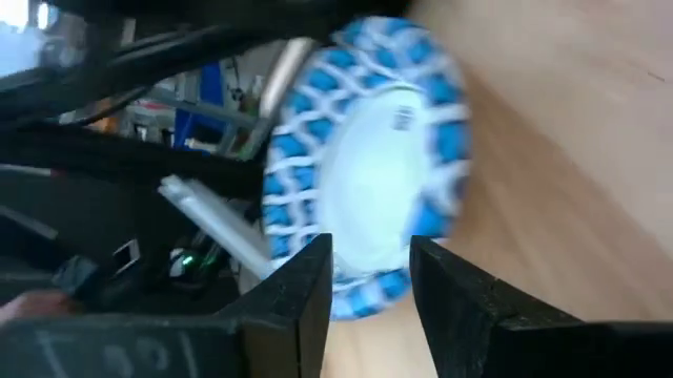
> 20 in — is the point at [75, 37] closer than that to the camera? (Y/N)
Y.
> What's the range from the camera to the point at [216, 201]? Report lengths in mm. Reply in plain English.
In this image, the depth of the point at [216, 201] is roughly 312 mm.
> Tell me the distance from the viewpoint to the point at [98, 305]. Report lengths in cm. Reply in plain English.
The camera is separated from the point at [98, 305] by 40.6 cm.
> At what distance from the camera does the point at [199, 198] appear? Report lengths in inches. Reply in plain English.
Looking through the camera, the point at [199, 198] is about 11.9 in away.
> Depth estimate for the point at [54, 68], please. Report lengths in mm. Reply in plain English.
In this image, the depth of the point at [54, 68] is roughly 206 mm.
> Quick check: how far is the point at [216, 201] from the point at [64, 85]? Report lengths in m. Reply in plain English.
The vector from the point at [216, 201] to the point at [64, 85] has a length of 0.138 m.
